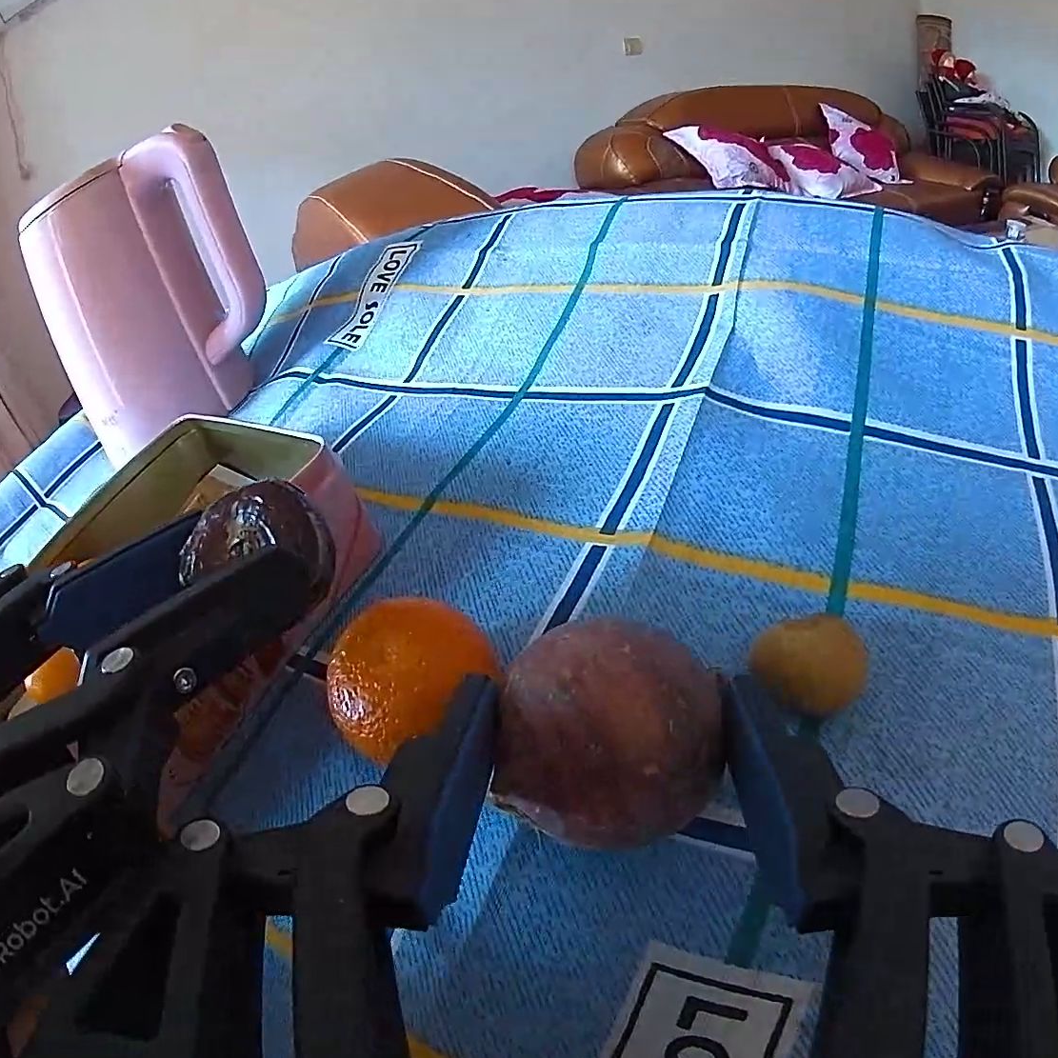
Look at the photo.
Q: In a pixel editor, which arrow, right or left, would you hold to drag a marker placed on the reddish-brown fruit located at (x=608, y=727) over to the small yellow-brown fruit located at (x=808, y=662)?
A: Right
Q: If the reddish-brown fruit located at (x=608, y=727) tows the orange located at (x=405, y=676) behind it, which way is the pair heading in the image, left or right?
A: Right
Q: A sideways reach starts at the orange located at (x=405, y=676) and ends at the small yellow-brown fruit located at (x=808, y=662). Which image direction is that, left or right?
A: Right
